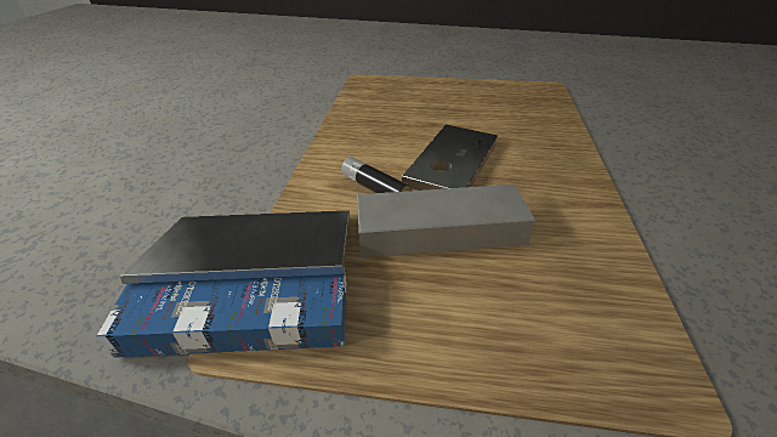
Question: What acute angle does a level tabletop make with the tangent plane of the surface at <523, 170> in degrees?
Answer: 0

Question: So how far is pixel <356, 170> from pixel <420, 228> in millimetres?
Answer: 98

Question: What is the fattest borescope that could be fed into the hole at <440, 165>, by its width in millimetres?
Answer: 19

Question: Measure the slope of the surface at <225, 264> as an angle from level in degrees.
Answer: 16

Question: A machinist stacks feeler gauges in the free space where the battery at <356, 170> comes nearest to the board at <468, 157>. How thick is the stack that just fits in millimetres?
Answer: 9

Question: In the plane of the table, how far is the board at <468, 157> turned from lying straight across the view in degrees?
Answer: 63

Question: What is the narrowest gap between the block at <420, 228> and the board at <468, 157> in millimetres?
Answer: 12

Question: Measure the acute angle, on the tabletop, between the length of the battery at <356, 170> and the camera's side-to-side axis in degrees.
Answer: 42

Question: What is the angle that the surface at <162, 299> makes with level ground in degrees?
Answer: 0

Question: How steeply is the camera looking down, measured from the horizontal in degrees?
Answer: 40

